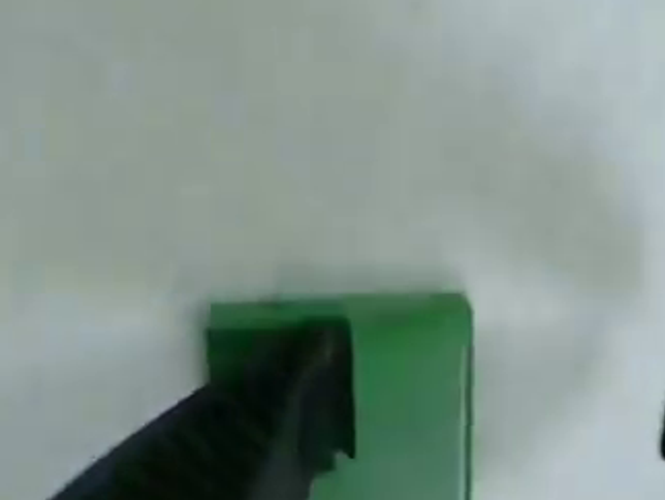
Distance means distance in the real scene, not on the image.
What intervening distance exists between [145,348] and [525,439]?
0.058m

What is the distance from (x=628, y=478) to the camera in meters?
0.145

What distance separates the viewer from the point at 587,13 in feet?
0.391

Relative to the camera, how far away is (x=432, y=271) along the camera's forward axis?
131 millimetres

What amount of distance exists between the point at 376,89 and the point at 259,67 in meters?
0.016

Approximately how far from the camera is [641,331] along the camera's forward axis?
13.6 cm

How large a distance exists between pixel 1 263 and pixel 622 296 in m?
0.087

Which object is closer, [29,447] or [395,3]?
[395,3]

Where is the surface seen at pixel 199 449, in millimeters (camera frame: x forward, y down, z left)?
(101, 21, 14)

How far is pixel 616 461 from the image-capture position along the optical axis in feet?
0.473

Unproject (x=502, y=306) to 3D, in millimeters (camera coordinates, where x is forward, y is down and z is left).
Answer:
(134, 8, -25)

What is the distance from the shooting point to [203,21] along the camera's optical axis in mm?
118

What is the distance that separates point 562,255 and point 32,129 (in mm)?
74

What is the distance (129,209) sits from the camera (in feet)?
0.418

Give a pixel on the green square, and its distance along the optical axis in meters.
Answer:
[407,412], 0.133 meters

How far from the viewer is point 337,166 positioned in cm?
12.6
